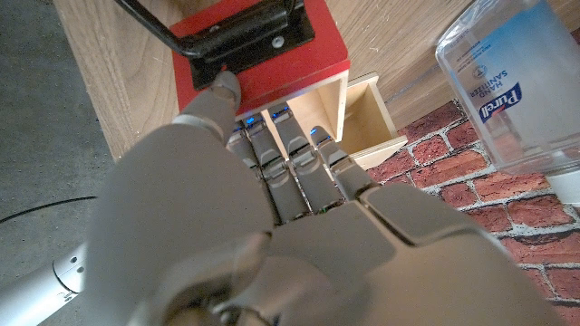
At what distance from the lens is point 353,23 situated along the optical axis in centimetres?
21.3

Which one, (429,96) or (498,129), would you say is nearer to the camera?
(498,129)

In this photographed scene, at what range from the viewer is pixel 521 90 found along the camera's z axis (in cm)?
21.0

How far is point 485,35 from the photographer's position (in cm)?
23.3

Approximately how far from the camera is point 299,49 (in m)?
0.124

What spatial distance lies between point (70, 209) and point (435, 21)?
3.275ft

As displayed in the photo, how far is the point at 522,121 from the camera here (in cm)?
21.4

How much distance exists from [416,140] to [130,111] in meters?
0.700

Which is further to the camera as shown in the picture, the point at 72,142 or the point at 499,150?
the point at 72,142

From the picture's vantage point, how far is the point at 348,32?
22.1 cm

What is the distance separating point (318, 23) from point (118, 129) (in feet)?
0.860

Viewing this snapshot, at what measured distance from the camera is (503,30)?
0.729 ft

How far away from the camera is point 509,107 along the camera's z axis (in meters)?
0.222

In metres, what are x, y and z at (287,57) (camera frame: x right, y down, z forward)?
(0.001, -0.063, 0.125)

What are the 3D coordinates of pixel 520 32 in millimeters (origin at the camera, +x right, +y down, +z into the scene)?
(248, -132, 214)

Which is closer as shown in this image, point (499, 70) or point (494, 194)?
point (499, 70)

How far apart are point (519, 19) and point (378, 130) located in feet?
0.568

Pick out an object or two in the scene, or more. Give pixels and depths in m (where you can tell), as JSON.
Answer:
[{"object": "black handle", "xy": [237, 35]}, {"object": "bottle", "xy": [507, 83], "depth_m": 0.219}]
